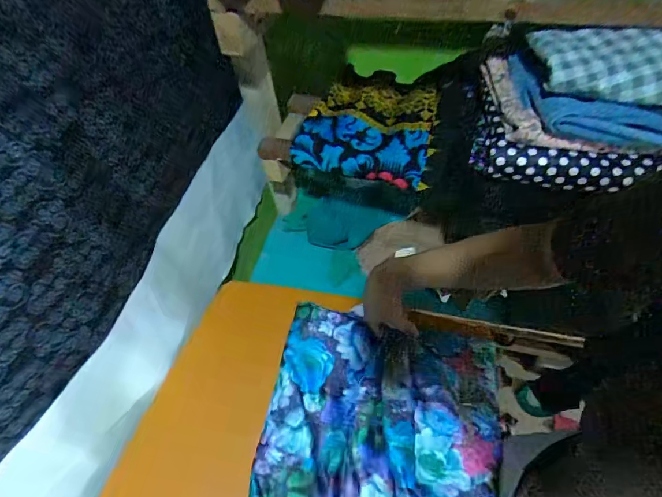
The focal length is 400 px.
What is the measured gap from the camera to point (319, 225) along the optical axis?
0.899 m

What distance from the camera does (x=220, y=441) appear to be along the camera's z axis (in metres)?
0.860

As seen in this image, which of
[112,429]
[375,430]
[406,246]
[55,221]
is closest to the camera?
[55,221]

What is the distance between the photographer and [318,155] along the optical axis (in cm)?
64.9

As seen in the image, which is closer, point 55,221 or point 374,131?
point 55,221

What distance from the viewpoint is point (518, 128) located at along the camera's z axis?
473mm

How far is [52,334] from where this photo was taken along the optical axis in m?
0.438

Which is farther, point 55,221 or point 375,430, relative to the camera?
point 375,430

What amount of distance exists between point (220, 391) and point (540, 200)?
2.361 ft

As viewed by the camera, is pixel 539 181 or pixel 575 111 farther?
pixel 539 181

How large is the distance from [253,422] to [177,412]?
162mm

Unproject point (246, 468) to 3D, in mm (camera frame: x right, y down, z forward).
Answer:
(-181, 471, 861)

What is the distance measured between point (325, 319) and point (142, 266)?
27.3 cm

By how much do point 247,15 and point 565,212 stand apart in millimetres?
505

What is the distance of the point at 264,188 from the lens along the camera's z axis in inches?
34.67

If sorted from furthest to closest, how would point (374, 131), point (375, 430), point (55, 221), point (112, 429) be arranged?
point (374, 131), point (112, 429), point (375, 430), point (55, 221)

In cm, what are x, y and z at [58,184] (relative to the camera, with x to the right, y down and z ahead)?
(-28.6, -6.7, 42.2)

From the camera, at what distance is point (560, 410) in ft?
3.801

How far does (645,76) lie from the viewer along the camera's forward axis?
41.4cm

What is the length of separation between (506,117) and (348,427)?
443mm

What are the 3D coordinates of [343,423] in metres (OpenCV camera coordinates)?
(0.017, 0.228, 0.523)

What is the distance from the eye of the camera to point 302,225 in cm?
89.7

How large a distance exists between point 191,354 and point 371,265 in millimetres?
422
